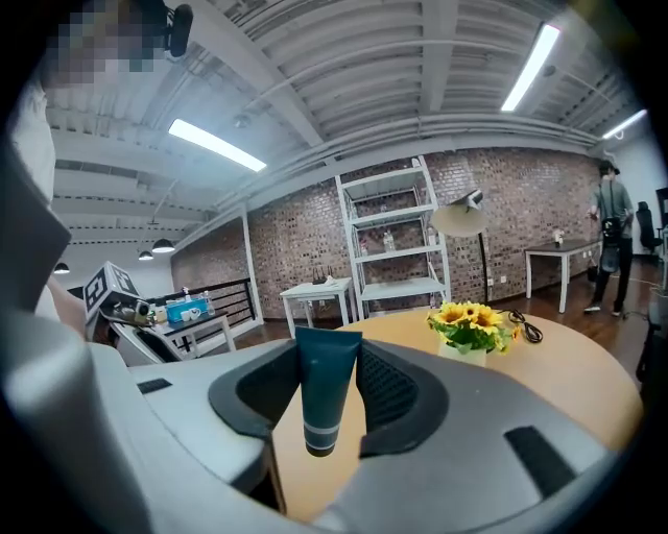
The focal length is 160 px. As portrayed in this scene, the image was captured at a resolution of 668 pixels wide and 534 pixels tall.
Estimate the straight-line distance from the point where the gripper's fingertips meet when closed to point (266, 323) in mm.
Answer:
3403

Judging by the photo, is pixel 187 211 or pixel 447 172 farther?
pixel 187 211

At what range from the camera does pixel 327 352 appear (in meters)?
0.094

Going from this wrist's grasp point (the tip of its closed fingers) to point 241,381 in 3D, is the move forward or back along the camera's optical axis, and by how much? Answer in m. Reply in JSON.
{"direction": "back", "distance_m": 0.055}

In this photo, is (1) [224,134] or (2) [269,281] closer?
(1) [224,134]

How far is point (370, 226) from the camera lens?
2.224 metres

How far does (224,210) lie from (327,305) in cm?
321.1

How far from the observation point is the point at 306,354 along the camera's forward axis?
0.094 m

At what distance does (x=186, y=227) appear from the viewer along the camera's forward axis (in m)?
4.295

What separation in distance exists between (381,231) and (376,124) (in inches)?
67.96

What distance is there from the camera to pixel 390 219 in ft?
6.088

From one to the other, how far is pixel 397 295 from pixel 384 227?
1050mm

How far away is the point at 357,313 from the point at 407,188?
1.996 metres

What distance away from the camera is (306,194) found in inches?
103.70

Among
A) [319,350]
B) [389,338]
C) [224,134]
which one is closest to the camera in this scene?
[319,350]

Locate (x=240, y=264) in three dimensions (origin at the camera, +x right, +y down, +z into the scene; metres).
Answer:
(-2.059, 0.085, 3.310)

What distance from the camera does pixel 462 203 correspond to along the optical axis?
1.093 ft

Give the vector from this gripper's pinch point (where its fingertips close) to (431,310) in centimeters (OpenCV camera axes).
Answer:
(51.0, 19.4, 57.7)

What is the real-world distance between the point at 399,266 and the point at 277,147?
2.721m

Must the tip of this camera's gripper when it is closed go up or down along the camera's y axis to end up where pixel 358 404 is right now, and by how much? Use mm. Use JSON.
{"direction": "down", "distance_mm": 272}

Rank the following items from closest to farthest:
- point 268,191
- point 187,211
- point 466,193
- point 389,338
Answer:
1. point 389,338
2. point 466,193
3. point 268,191
4. point 187,211

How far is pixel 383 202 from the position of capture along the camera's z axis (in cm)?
217.7

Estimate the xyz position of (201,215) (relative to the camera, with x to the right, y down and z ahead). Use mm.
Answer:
(-3676, -1299, 3660)

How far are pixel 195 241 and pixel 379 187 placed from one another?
212.92 inches

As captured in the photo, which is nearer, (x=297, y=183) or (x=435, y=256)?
(x=435, y=256)

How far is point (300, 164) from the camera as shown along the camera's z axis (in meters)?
2.183

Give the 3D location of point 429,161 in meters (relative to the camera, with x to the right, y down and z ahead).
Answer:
(1.500, -1.512, 1.909)
